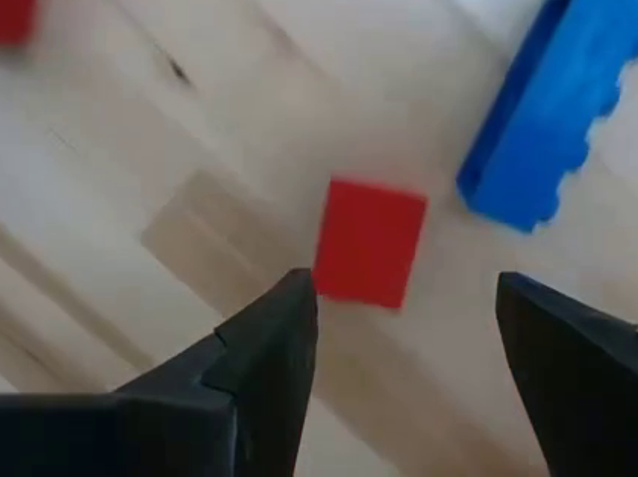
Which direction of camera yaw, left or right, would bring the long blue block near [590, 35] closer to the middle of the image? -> Right.
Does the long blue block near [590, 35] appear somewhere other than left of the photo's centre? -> Yes.
